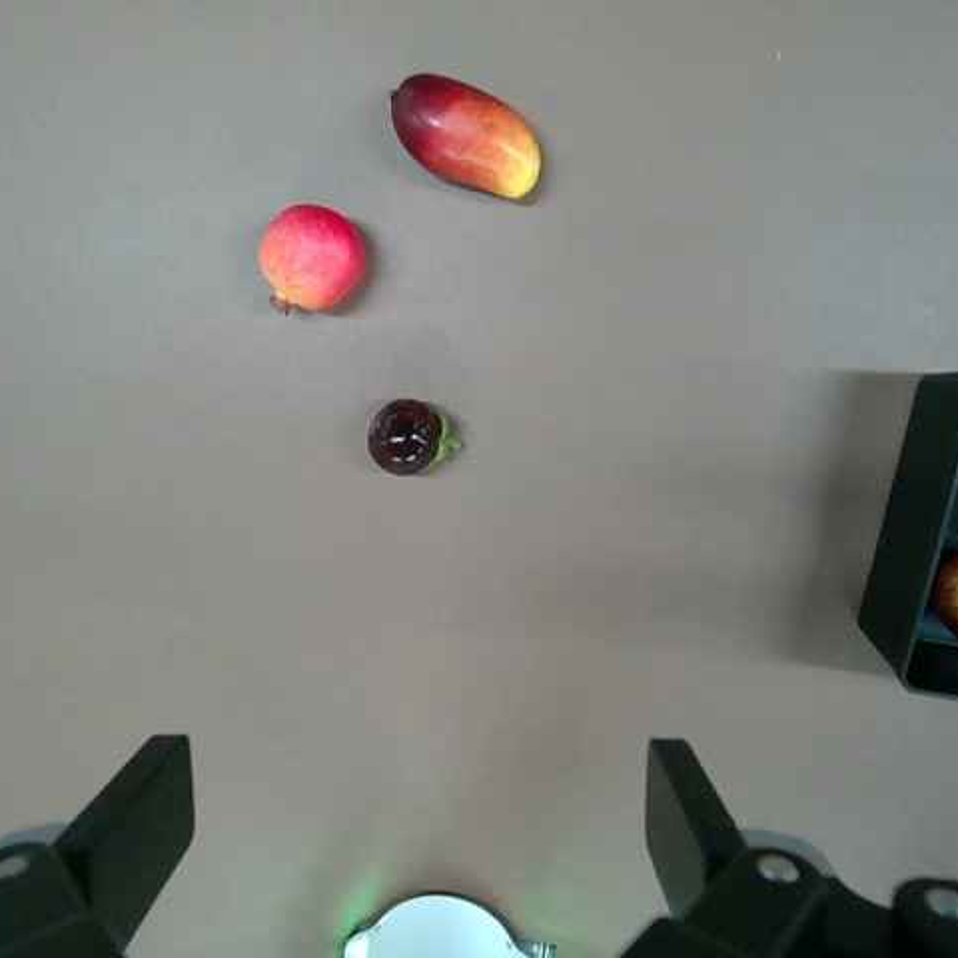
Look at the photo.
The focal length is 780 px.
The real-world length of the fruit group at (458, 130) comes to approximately 11.8 cm.
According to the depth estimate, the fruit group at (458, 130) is 56.1 cm from the camera.
